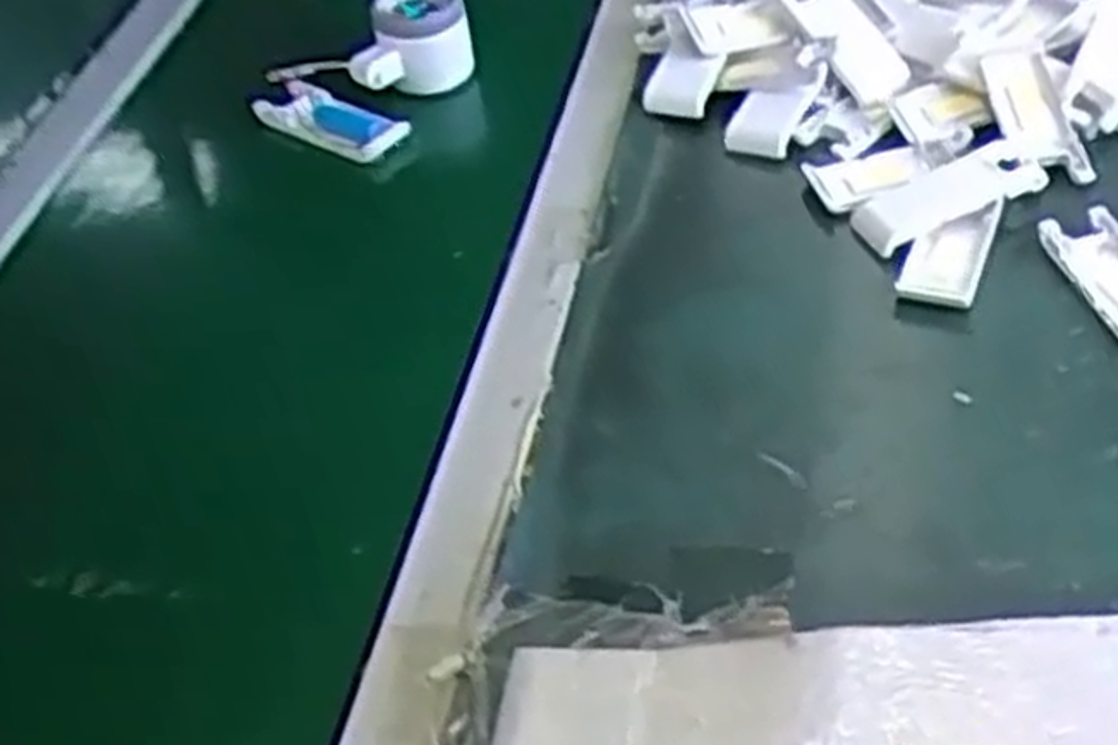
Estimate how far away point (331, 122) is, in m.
0.829
